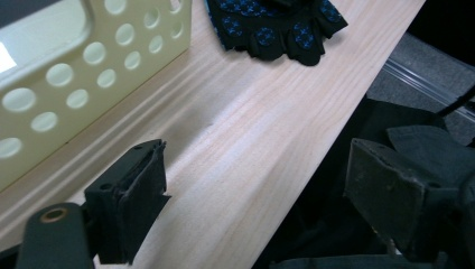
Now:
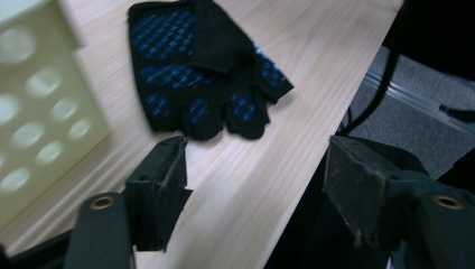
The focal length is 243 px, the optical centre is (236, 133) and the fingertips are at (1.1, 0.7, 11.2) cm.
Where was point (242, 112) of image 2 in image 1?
[303, 40]
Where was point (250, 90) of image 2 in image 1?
[309, 23]
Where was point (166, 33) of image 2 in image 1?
out of view
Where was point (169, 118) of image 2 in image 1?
[241, 38]
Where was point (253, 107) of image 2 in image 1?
[312, 37]
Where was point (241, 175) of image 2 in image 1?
[301, 91]
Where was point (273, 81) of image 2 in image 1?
[331, 16]
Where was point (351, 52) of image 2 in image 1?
[396, 5]
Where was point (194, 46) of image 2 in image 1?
out of view
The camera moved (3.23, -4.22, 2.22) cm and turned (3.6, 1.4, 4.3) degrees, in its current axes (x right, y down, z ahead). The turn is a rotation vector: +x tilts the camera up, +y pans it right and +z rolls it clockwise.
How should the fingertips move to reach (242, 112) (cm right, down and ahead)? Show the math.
In image 1: (303, 40)
Lens distortion: small
With the camera's turn undone = (303, 40) rotated by (-3.6, -1.4, -4.3) degrees = (289, 53)
Shift in y = 53 - 112 = -59 px
Pixels from centre = 53 - 133 = -80 px
Depth = (focal length × move down - pixels from centre × move ahead) / shift = (243 × (-4.22) - (-80) × 2.22) / (-59) = (-1025.46 - (-177.6)) / (-59) = -847.86 / (-59) = 14.4 cm
Right of the camera = (x - centre x) × depth / focal length = (242 - 236) × 14.4 / 243 = 0.4 cm
Down from the camera = (y - centre y) × depth / focal length = (112 - 133) × 14.4 / 243 = -1.2 cm
Offset = (right, down, depth) - fingertips = (0.4, -1.2, 14.4) - (1.1, 0.7, 11.2) = (-0.7, -1.9, 3.2) cm
Would closing now pinch that exact spot? no
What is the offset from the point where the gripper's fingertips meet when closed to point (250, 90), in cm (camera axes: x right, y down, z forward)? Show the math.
In image 1: (309, 23)
Lens distortion: small
With the camera's turn undone = (309, 23) rotated by (-3.6, -1.4, -4.3) degrees = (293, 37)
Shift in y = 37 - 90 = -53 px
Pixels from centre = 37 - 133 = -96 px
Depth = (focal length × move down - pixels from centre × move ahead) / shift = (243 × (-4.22) - (-96) × 2.22) / (-53) = (-1025.46 - (-213.12)) / (-53) = -812.34 / (-53) = 15.3 cm
Right of the camera = (x - centre x) × depth / focal length = (250 - 236) × 15.3 / 243 = 0.9 cm
Down from the camera = (y - centre y) × depth / focal length = (90 - 133) × 15.3 / 243 = -2.7 cm
Offset = (right, down, depth) - fingertips = (0.9, -2.7, 15.3) - (1.1, 0.7, 11.2) = (-0.2, -3.4, 4.1) cm
Would closing now pinch that exact spot? no
